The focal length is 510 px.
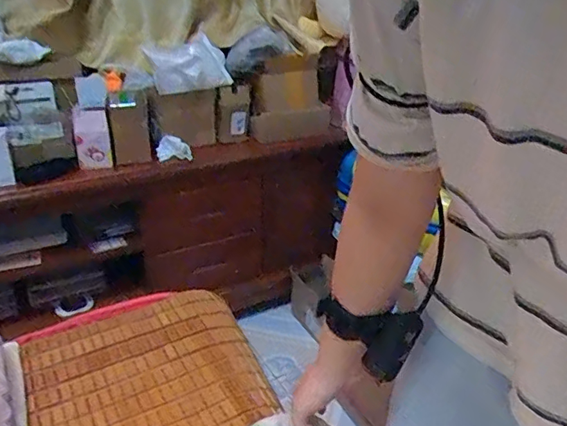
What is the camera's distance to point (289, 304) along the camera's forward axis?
62.38 inches

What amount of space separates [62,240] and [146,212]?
0.700ft

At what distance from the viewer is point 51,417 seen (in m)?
0.61

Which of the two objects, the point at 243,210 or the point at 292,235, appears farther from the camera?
the point at 292,235

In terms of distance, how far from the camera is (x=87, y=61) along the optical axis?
1205 mm

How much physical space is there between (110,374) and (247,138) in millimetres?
798

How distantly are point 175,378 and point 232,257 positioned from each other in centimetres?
77.9

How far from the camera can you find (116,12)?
1252 mm

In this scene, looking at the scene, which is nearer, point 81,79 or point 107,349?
point 107,349

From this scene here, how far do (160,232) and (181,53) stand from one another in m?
0.46

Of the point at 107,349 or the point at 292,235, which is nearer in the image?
the point at 107,349

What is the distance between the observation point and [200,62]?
1205mm

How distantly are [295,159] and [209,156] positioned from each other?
265 millimetres

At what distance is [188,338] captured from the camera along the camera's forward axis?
73.2 centimetres

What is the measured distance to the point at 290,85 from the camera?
1.35 m

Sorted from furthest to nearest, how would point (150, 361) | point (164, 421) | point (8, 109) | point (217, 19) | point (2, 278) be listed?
point (217, 19) → point (2, 278) → point (8, 109) → point (150, 361) → point (164, 421)

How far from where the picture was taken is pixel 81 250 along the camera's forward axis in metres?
1.30

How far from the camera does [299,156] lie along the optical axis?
4.736 feet

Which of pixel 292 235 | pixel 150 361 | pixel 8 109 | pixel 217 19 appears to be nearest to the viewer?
pixel 150 361

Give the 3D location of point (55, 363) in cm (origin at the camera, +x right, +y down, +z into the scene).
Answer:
(-31.2, 20.6, 69.4)

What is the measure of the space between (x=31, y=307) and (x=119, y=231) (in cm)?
30.0

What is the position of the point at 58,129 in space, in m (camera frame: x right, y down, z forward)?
(-0.526, -0.196, 1.185)

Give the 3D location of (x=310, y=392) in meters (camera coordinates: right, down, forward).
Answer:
(0.030, 0.201, 0.568)
